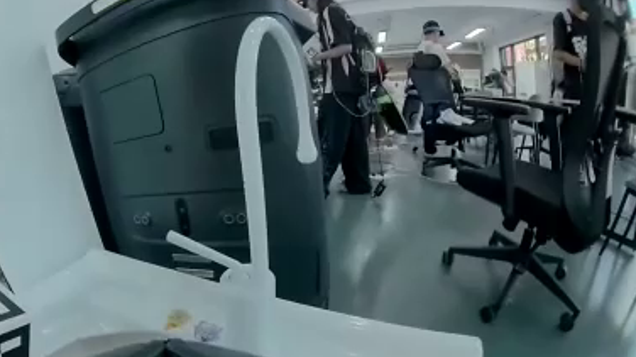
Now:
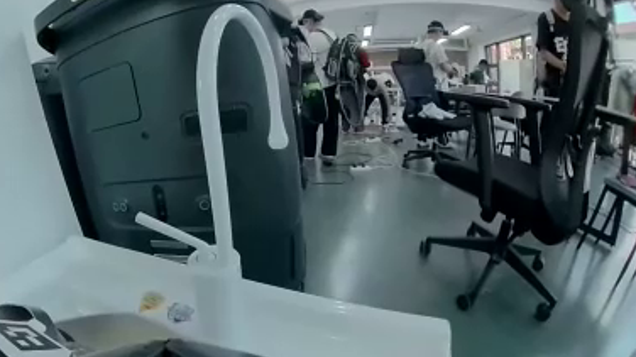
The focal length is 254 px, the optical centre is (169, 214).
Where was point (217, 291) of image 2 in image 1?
[249, 312]
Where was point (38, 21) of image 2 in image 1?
[59, 33]
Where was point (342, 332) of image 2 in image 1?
[374, 352]
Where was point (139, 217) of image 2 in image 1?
[170, 235]
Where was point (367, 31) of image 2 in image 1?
[381, 37]
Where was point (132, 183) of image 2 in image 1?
[155, 196]
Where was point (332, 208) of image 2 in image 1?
[352, 219]
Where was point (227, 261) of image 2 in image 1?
[262, 282]
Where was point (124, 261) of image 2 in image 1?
[147, 276]
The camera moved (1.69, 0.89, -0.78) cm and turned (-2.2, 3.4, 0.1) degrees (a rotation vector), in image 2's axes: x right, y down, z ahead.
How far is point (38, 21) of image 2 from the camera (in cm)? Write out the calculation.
In image 1: (59, 33)
Lens distortion: too large to triangulate
Depth ≈ 42.3 cm
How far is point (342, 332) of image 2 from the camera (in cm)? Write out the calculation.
In image 1: (374, 352)
Lens distortion: too large to triangulate
Depth ≈ 24.7 cm
